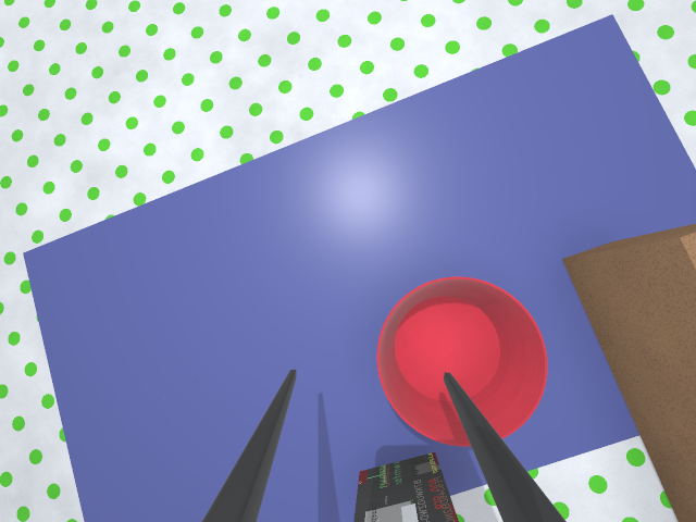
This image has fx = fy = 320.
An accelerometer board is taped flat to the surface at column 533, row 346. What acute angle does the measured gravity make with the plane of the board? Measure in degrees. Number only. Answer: 13
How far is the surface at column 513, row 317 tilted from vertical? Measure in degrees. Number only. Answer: 15
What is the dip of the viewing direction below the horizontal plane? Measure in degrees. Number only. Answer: 82
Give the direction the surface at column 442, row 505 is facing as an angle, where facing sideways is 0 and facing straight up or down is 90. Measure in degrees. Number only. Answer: 0
